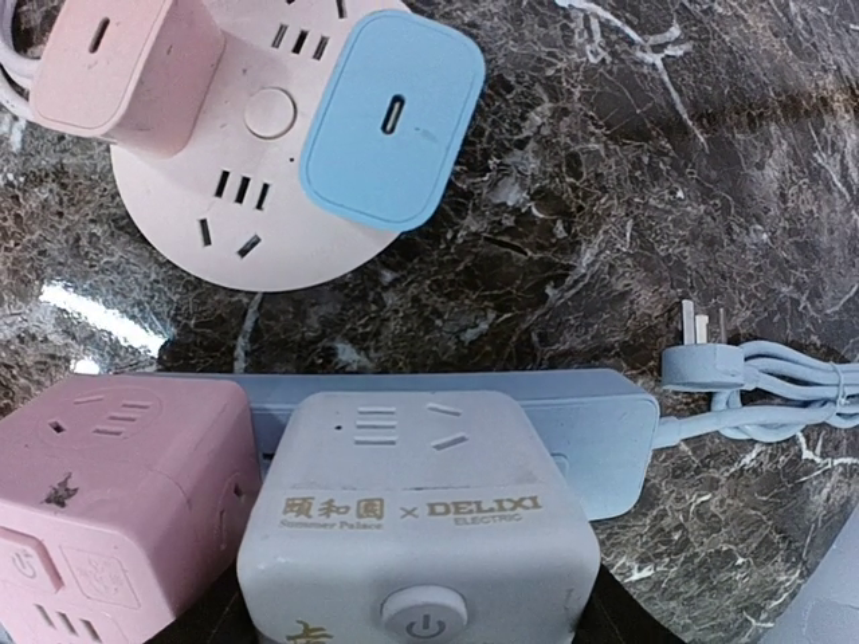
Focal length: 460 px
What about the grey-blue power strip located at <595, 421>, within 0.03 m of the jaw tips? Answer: Nope
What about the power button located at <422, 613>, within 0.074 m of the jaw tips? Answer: Yep
